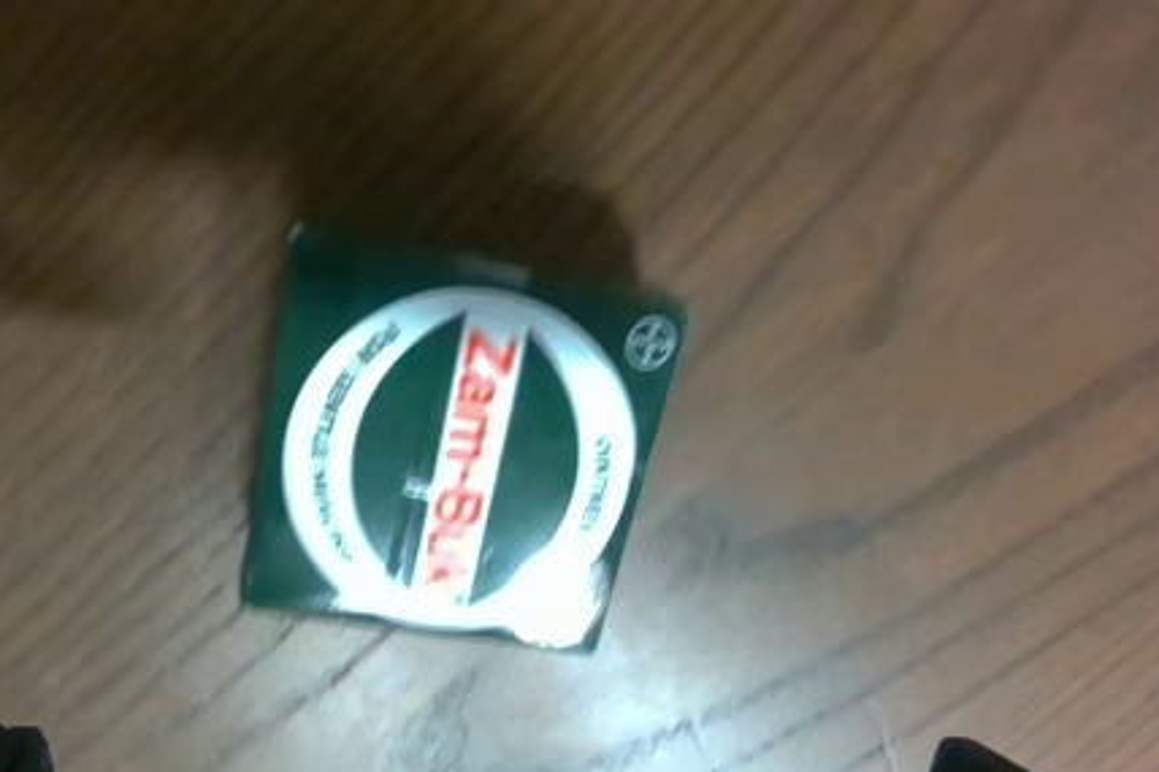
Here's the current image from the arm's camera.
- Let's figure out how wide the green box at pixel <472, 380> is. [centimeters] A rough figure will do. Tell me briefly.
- The green box at pixel <472, 380> is roughly 6 centimeters across.
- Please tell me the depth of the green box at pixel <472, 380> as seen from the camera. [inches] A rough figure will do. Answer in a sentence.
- Relative to the camera, the green box at pixel <472, 380> sits at a depth of 5 inches.
